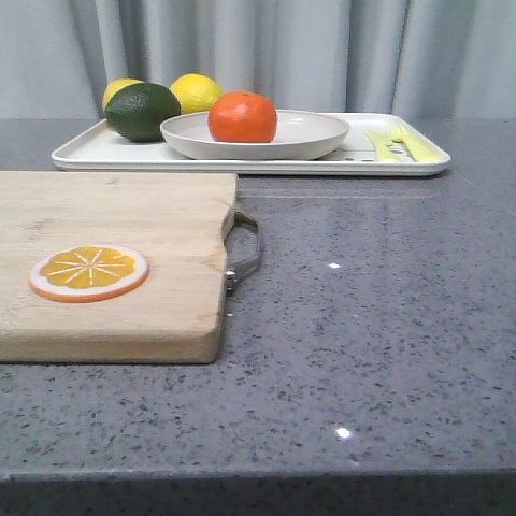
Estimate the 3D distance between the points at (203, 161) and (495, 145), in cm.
53.8
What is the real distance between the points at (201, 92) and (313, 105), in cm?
18.6
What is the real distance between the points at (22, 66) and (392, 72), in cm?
51.2
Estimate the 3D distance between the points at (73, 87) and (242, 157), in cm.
38.7
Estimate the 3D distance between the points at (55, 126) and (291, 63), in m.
0.351
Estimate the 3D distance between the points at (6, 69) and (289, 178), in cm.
49.8
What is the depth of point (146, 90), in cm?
57.6
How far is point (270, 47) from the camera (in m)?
0.797
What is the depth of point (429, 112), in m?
0.784
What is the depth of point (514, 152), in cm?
79.4
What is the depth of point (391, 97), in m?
0.752
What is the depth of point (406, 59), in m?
0.734
